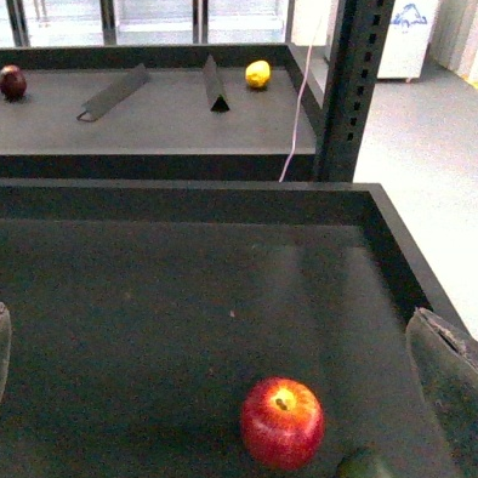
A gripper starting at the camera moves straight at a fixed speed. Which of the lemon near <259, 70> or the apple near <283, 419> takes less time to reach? The apple.
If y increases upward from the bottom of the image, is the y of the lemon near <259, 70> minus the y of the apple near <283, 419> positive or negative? Positive.
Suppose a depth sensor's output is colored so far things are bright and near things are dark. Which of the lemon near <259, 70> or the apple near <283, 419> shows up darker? The apple.
